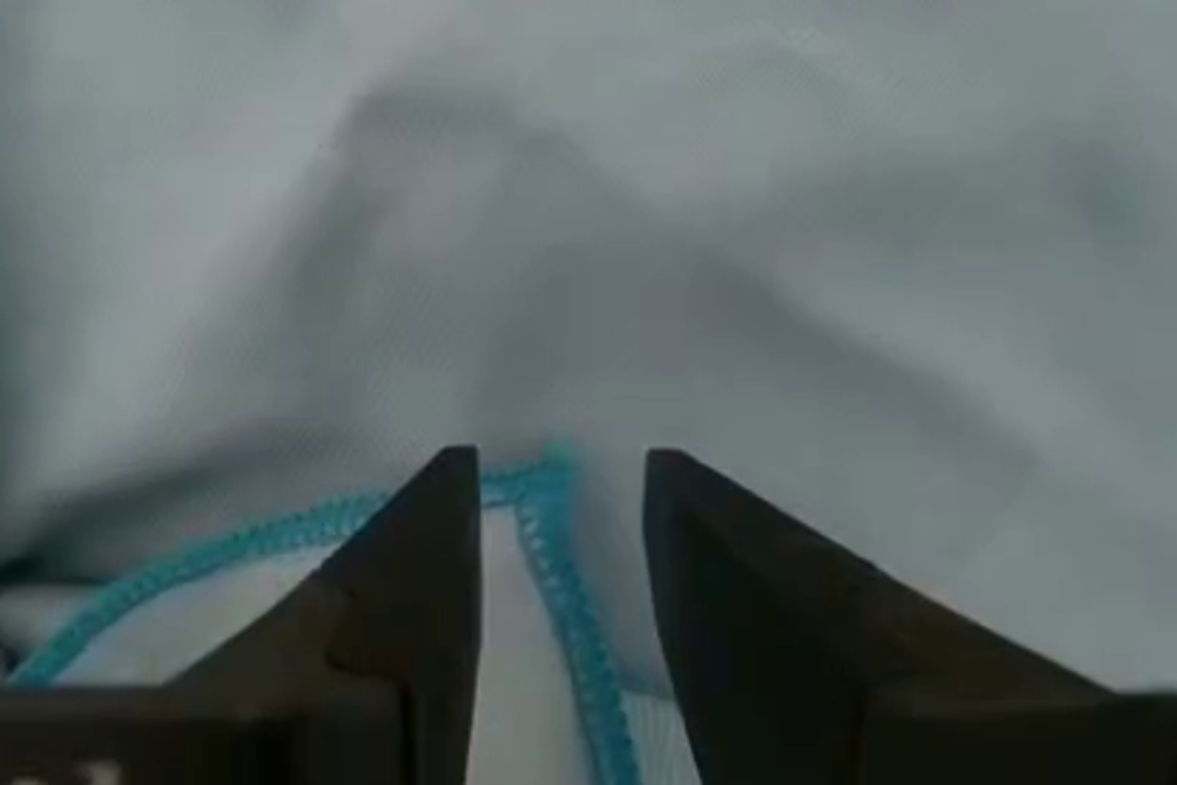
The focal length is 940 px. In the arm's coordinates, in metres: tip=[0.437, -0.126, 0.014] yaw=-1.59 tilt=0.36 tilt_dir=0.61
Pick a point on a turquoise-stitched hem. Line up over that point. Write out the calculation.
Turquoise-stitched hem: pixel (550, 536)
Going straight down, the gripper lands at: (567, 461)
Gap right in the picture ~ -0.003 m
Gap up in the picture ~ -0.010 m
Picture right, in the arm's axes = (cos(yaw), sin(yaw)) = (cos(-1.59), sin(-1.59)) = (-0.019, -1.000)
Picture up, in the arm's axes = (-sin(yaw), cos(yaw)) = (1.000, -0.019)
Move = gap right * picture right + gap up * picture up = -0.003 * (-0.019, -1.000) + (-0.010) * (1.000, -0.019) = (-0.010, 0.003) m
Goal = tip + move = (0.437, -0.126) + (-0.010, 0.003) = (0.427, -0.123) m
Length of the move = sqrt((-0.010)**2 + 0.003**2) = 0.010 m
Lined up to begin with (within 0.02 m)? 0.010 < 0.02, so yes
